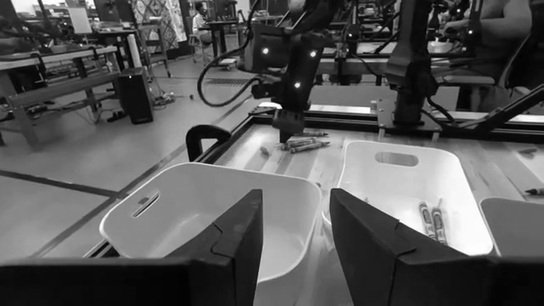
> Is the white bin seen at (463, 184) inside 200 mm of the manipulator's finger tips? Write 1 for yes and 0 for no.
0
